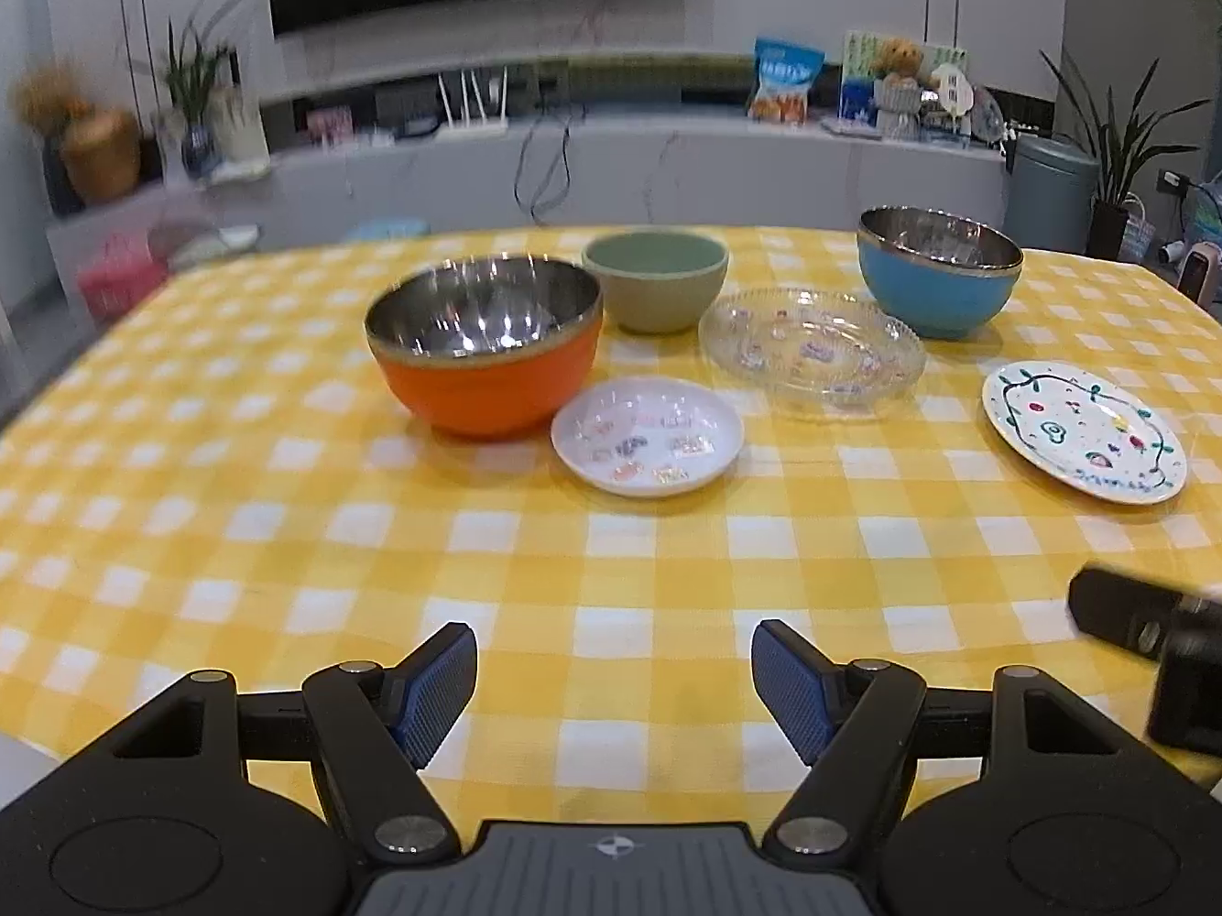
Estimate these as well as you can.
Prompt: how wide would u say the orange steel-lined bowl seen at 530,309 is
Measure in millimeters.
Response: Approximately 110 millimeters

